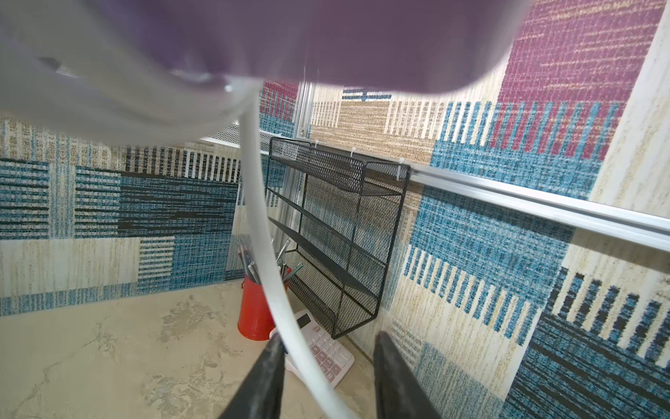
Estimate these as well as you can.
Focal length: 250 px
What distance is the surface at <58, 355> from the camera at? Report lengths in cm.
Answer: 37.8 cm.
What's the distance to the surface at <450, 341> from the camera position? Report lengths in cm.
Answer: 42.9 cm.
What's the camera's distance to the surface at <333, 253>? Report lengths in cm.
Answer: 63.3 cm.
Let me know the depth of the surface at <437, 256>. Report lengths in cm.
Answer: 45.2 cm.
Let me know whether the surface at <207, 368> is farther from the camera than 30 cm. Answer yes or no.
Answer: Yes.
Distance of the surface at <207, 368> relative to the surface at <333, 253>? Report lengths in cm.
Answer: 33.7 cm.
